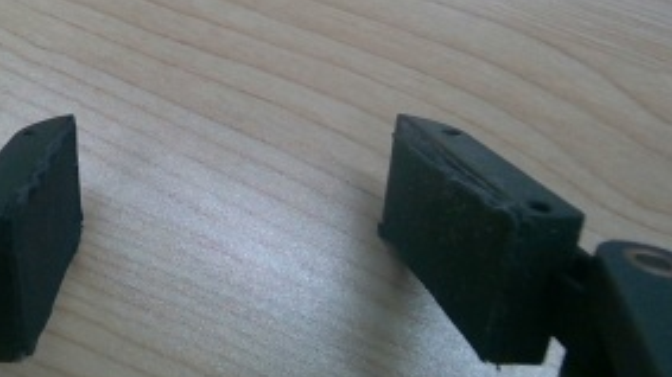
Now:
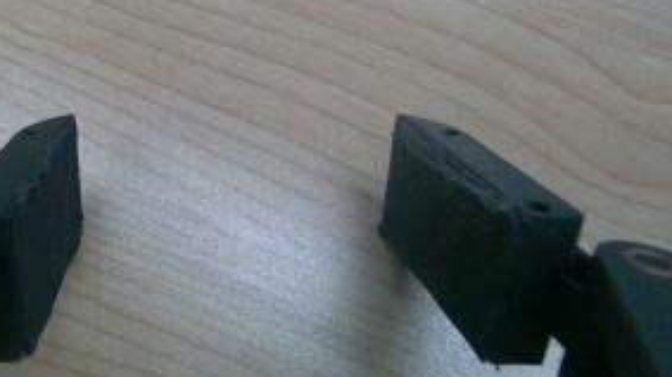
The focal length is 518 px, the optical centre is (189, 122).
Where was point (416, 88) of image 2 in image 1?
[435, 109]
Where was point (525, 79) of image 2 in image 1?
[548, 101]
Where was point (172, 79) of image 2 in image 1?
[185, 97]
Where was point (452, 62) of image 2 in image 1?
[472, 82]
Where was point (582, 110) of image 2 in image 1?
[607, 134]
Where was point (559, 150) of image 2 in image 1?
[583, 176]
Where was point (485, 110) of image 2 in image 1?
[506, 133]
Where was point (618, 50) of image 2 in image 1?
[643, 72]
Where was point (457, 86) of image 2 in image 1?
[477, 107]
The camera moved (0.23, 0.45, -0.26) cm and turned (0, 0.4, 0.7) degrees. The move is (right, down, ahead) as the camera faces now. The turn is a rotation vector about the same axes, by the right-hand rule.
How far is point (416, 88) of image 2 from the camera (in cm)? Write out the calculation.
Same point in image 1: (435, 109)
Lens distortion: small
Corrected for the turn = (435, 109) rotated by (0, -0.4, -0.7) degrees = (430, 106)
Disparity in y = 106 - 88 = 18 px
Pixels from centre = 106 - 122 = -16 px
Depth = (focal length × move down - pixels from centre × move ahead) / disparity = (518 × 0.45 - (-16) × (-0.26)) / 18 = (233.1 - 4.16) / 18 = 228.94 / 18 = 12.7 cm
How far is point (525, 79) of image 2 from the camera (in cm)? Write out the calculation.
Same point in image 1: (548, 101)
Lens distortion: small
Corrected for the turn = (548, 101) rotated by (0, -0.4, -0.7) degrees = (542, 97)
Disparity in y = 97 - 79 = 18 px
Pixels from centre = 97 - 122 = -25 px
Depth = (focal length × move down - pixels from centre × move ahead) / disparity = (518 × 0.45 - (-25) × (-0.26)) / 18 = (233.1 - 6.5) / 18 = 226.6 / 18 = 12.6 cm
